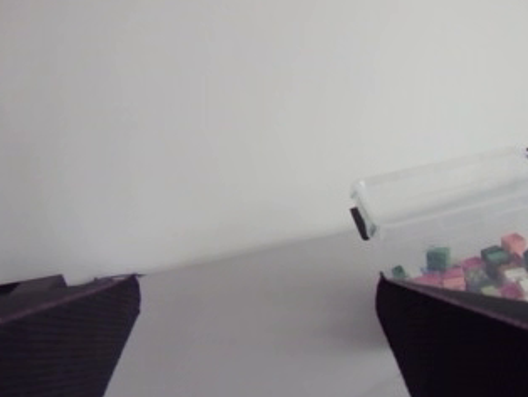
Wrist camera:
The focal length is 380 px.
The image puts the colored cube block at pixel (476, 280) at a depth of 38.0 cm.
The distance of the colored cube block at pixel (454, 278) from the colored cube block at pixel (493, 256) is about 5.3 cm.
